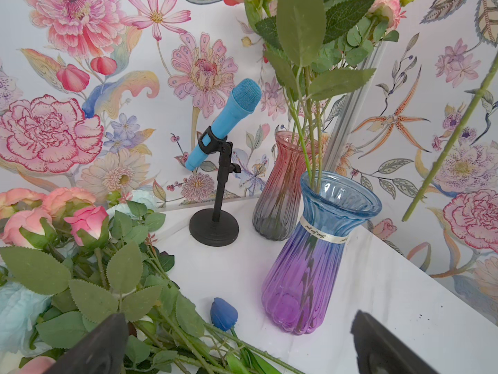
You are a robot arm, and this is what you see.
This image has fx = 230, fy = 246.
1. Determine the physical width of the blue bud at (224, 314). A rough figure will do.
approx. 4 centimeters
